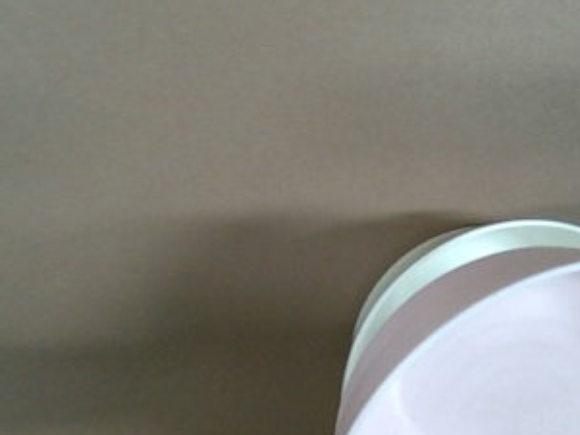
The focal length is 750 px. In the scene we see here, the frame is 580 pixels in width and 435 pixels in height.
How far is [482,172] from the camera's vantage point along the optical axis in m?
0.265

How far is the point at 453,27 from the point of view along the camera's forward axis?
256 millimetres

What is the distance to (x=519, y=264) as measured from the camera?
162 mm

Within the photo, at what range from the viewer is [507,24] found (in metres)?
0.257

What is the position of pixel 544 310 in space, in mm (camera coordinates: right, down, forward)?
(64, 23, 182)

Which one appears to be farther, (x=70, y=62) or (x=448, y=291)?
(x=70, y=62)

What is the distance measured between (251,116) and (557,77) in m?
0.109

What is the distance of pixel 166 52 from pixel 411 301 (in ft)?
0.412

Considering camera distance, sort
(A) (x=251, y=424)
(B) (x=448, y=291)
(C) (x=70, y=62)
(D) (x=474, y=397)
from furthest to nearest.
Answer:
(A) (x=251, y=424)
(C) (x=70, y=62)
(D) (x=474, y=397)
(B) (x=448, y=291)

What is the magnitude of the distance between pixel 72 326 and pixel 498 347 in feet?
0.493

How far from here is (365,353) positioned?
173 millimetres

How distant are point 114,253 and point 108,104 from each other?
0.161 ft

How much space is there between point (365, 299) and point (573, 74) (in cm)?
11.0

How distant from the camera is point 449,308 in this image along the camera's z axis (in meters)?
0.150

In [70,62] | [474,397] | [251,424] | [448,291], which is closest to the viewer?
[448,291]

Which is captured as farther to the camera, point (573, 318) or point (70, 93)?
point (70, 93)

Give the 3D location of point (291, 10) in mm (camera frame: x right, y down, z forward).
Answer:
(1, -67, 252)

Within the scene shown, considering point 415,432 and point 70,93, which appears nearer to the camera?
point 415,432

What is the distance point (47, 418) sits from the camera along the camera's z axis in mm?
269

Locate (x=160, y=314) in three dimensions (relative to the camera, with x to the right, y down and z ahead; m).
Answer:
(-0.045, 0.034, 0.265)

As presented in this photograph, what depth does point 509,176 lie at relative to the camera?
266mm

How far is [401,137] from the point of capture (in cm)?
26.1
